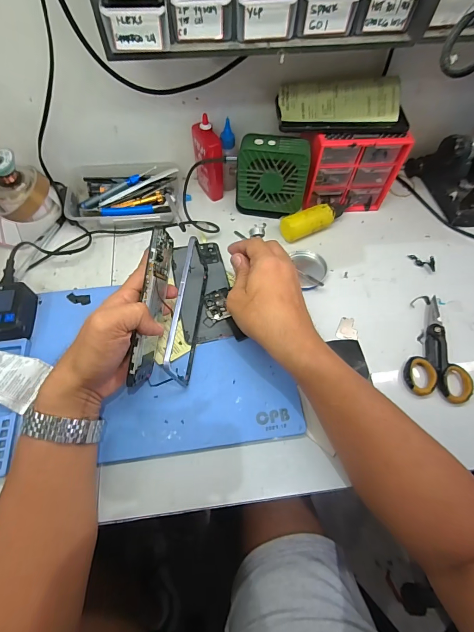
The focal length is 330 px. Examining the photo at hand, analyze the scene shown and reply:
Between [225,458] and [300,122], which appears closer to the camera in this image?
[225,458]

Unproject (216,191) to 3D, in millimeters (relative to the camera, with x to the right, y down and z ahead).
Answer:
(-33, -200, 531)

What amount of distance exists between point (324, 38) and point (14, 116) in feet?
1.311

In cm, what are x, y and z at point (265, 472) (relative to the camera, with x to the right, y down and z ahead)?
(3.1, 16.9, 35.7)

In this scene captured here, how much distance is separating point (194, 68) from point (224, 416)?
41.9 cm

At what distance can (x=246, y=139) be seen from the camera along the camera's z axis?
1.469 ft

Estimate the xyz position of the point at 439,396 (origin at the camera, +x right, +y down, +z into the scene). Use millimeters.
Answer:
(240, 96, 393)

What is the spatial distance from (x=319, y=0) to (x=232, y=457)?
1.434 feet

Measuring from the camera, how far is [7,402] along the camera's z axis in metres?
0.350

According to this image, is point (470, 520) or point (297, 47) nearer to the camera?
point (470, 520)

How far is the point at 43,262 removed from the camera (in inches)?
18.42

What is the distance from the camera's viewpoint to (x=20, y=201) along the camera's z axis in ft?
1.510

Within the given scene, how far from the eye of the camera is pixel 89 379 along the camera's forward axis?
285 millimetres

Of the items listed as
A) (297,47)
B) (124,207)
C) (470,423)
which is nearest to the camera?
(297,47)

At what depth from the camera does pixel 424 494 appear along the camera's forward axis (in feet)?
0.929

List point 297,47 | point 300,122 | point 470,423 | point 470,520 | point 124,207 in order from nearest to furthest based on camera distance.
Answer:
point 470,520
point 297,47
point 470,423
point 300,122
point 124,207

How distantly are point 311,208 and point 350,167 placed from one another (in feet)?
0.239

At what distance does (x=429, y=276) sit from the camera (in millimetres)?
478

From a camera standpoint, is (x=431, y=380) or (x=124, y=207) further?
(x=124, y=207)

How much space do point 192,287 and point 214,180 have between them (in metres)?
0.194

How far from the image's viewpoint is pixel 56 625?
0.276 m

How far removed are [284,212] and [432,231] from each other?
0.780 ft

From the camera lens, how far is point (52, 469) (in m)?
0.281
